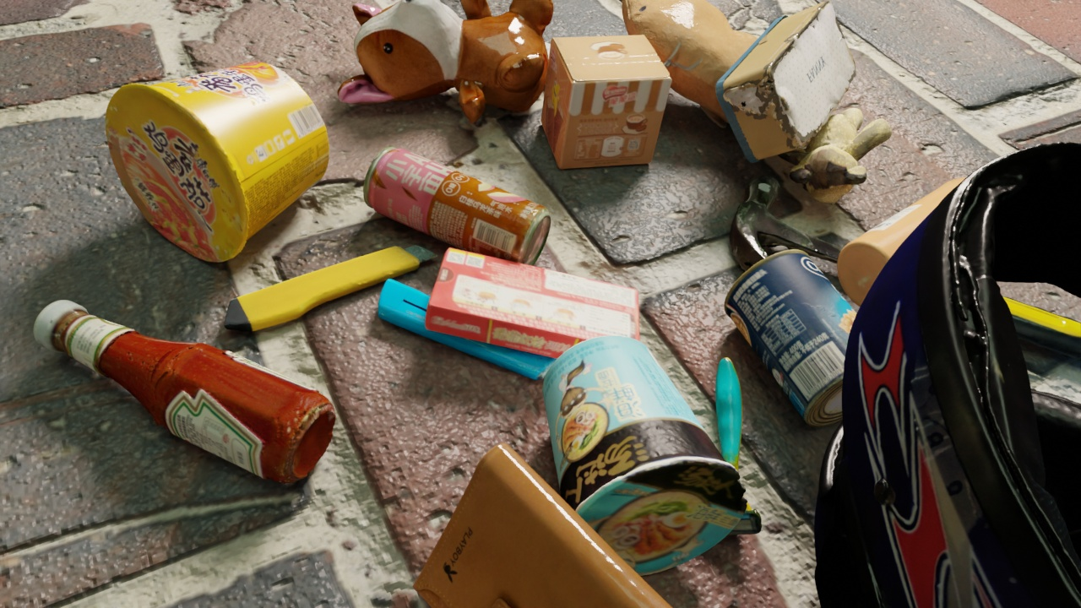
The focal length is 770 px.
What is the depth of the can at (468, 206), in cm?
62.9
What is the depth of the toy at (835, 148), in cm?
73.7
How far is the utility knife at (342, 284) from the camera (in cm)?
58.9
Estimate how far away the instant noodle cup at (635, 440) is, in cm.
47.6
